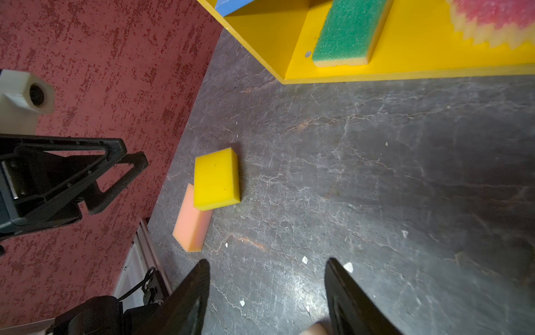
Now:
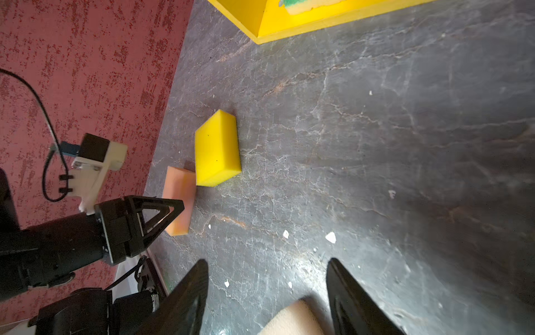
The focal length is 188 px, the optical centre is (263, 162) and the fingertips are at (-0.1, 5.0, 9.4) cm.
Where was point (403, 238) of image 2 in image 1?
[414, 274]
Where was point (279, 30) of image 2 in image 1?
[305, 77]
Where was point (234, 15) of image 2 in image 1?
[262, 56]
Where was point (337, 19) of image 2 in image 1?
[358, 78]
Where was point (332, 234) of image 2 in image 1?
[350, 264]
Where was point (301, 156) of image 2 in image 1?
[321, 190]
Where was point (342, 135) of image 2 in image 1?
[360, 176]
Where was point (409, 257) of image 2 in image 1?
[420, 291]
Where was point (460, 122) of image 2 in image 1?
[462, 180]
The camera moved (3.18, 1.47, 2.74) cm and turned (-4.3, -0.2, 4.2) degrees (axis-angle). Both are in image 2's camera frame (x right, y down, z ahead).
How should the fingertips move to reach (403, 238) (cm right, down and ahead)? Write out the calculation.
Match in image 1: (414, 274)
Lens distortion: small
With the camera's turn undone = (414, 274) rotated by (4.3, 0.2, -4.2) degrees = (416, 245)
Shift in x = 416 - 403 = 13 px
Pixels from centre = 416 - 263 = 153 px
Depth = (focal length · move right - pixels from centre · move ahead) / shift = (188 · 3.18 - 153 · 2.74) / 13 = (597.84 - 419.22) / 13 = 178.62 / 13 = 13.7 cm
Right of the camera ≈ 10.2 cm
Down from the camera ≈ 5.2 cm
From the fingertips = (right, down, depth) - fingertips = (10.2, 5.2, 13.7) - (-0.1, 5.0, 9.4) = (10.3, 0.2, 4.3) cm
Between the fingers? no
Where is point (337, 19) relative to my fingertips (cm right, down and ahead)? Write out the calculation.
Match in image 1: (358, 78)
Lens distortion: small, but non-square pixels can throw off triangulation
Depth ≈ 18.6 cm
Right of the camera ≈ 7.3 cm
Down from the camera ≈ -13.2 cm
From the fingertips = (right, down, depth) - fingertips = (7.3, -13.2, 18.6) - (-0.1, 5.0, 9.4) = (7.4, -18.2, 9.2) cm
Between the fingers? no
